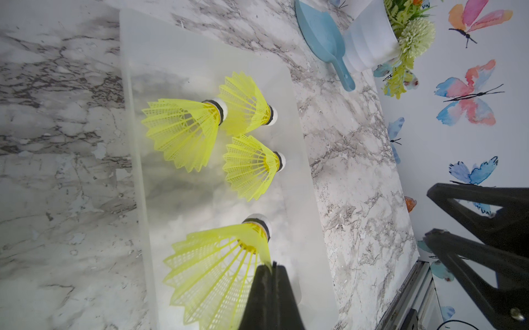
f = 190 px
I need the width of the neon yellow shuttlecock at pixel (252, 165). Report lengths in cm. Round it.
6 centimetres

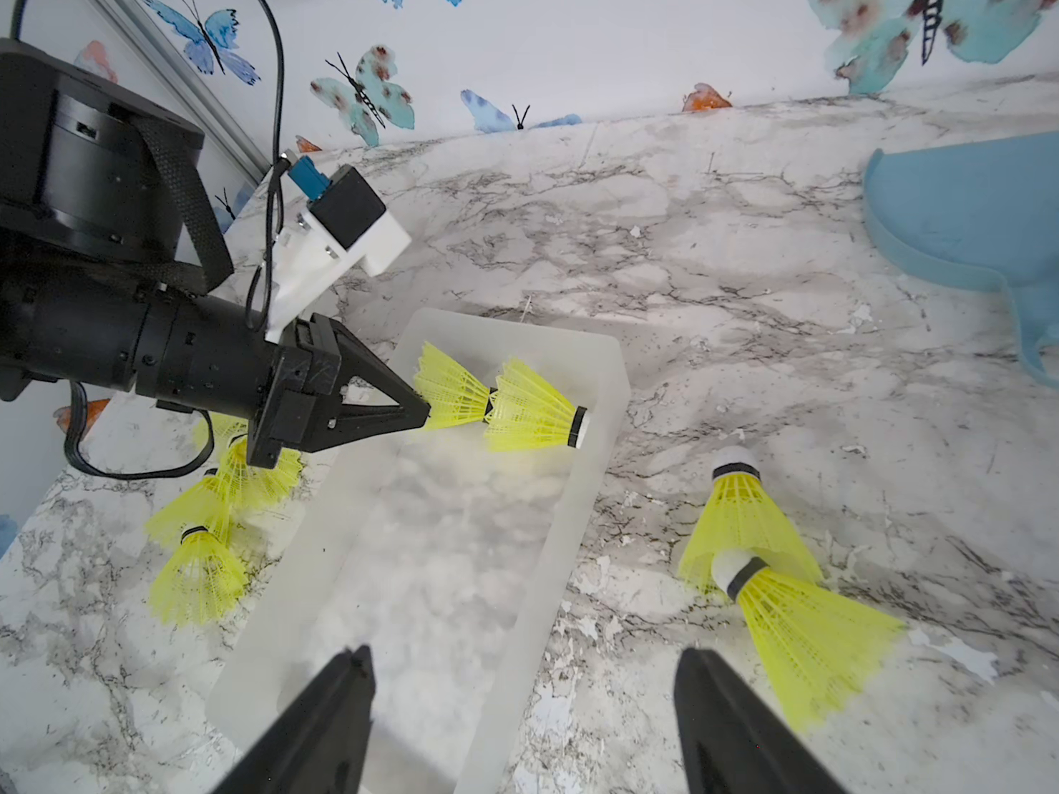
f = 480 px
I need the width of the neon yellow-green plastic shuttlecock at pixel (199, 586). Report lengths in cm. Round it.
6 centimetres

